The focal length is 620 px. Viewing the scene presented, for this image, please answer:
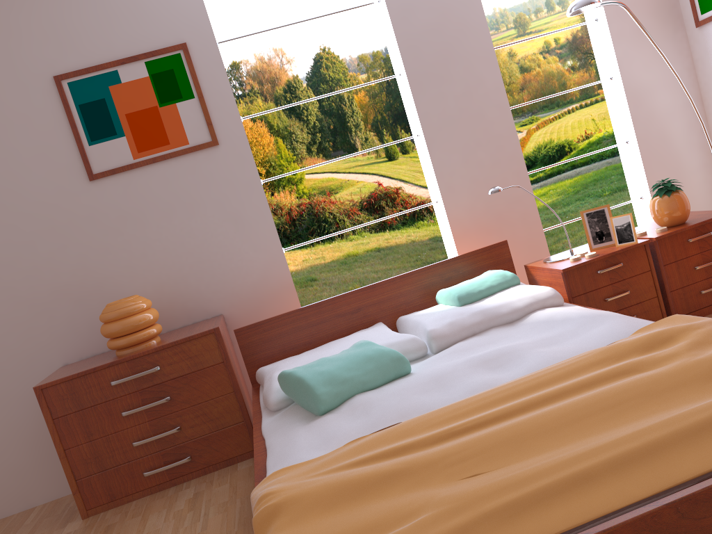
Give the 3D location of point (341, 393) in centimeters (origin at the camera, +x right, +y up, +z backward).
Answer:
(-5, -43, -212)

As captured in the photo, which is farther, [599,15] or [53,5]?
[599,15]

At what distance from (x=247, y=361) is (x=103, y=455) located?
73 centimetres

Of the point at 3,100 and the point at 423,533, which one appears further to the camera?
the point at 3,100

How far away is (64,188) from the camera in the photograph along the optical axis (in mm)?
2978

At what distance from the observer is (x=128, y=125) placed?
3008mm

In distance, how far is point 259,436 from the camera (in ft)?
7.18

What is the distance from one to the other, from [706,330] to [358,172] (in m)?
3.86

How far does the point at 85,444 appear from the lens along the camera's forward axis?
105 inches

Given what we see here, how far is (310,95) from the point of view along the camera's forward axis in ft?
17.1

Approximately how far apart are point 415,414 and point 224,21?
4210mm

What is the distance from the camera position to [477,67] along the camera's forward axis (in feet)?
10.8

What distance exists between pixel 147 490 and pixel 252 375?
0.67 metres

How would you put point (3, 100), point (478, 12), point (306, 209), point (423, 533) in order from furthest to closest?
1. point (306, 209)
2. point (478, 12)
3. point (3, 100)
4. point (423, 533)

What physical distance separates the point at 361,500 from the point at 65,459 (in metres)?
1.80

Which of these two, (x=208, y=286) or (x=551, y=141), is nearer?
(x=208, y=286)

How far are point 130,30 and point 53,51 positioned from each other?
0.37 metres

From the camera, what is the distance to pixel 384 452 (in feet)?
5.20

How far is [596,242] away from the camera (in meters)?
2.88

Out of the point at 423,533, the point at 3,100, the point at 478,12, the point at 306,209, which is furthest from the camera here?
the point at 306,209

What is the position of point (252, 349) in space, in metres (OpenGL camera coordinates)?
(-0.49, -0.39, -2.93)

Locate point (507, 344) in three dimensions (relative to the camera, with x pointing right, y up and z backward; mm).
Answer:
(554, -283, -2248)

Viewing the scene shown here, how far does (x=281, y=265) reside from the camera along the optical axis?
125 inches
